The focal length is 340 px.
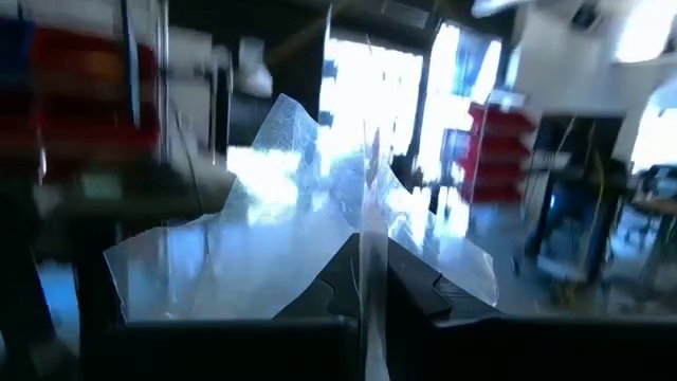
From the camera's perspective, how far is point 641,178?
8.154 feet

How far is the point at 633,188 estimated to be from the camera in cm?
246.4

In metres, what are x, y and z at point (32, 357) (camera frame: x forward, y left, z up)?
(0.441, 0.396, -0.215)

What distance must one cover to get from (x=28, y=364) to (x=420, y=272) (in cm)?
58.6

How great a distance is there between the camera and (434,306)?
0.062 m

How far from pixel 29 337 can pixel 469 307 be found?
0.587 meters

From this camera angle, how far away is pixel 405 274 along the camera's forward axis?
2.94 inches

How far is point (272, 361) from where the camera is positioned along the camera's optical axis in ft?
0.111

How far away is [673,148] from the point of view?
2622 mm

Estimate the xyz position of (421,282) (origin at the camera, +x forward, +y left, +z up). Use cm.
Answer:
(7.1, -1.7, -1.9)

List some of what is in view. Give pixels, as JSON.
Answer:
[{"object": "clear wrapper", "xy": [316, 201]}]

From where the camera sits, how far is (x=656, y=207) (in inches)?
94.23

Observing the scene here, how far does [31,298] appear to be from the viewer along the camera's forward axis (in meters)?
0.436
